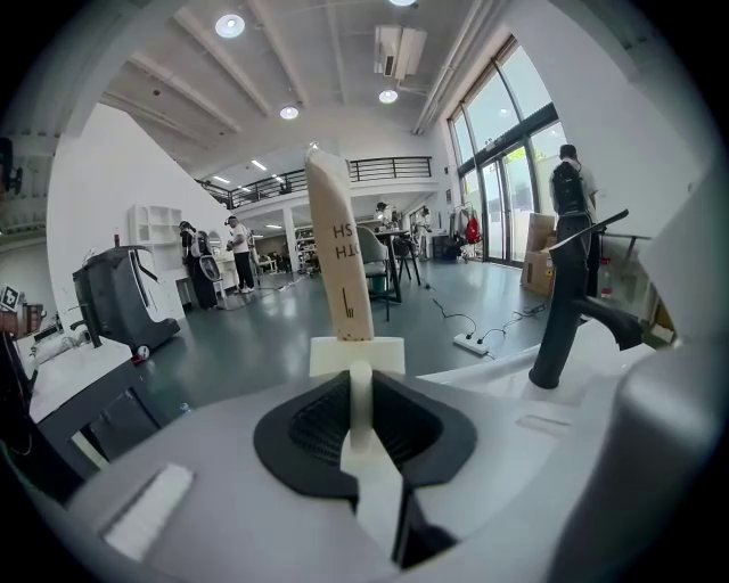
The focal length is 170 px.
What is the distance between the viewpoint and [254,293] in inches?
125.80

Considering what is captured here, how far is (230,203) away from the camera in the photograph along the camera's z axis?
214.42 inches

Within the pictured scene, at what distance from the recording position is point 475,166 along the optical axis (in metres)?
3.31

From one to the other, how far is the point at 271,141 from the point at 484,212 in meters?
7.59

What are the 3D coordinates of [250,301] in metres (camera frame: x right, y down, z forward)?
(-1.837, 0.238, 2.628)

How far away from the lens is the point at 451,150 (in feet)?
13.21

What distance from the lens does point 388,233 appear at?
1.62 meters

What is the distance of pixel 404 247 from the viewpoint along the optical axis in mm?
2340

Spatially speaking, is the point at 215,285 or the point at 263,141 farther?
the point at 263,141

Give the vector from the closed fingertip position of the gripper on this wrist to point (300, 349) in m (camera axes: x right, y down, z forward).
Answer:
(-0.426, 0.390, 1.045)

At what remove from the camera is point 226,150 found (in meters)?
4.74

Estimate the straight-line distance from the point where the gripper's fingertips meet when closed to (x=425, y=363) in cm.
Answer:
90.4

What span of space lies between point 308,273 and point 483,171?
558.0 centimetres

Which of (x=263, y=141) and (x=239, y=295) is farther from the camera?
(x=263, y=141)

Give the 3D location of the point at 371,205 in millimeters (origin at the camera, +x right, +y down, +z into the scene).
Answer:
(543, -3344, 6613)

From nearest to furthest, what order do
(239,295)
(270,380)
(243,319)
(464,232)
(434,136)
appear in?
(270,380), (243,319), (239,295), (464,232), (434,136)

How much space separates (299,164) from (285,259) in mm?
4147

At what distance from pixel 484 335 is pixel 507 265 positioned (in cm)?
327.5

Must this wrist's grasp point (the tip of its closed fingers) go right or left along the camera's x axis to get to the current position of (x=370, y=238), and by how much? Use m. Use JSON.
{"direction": "right", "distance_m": 0.080}

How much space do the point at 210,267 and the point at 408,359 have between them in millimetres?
3122

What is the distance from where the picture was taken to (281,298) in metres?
2.60

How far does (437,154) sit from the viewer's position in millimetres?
4594

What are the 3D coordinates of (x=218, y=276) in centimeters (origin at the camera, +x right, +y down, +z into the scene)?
(-235.8, -18.6, 241.6)

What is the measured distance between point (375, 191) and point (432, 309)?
5142 mm

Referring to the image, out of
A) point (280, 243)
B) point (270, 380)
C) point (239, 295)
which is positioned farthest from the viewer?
point (280, 243)

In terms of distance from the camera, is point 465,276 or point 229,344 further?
point 465,276

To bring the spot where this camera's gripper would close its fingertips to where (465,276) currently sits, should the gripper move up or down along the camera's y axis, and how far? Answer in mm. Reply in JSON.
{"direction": "up", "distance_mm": 242}
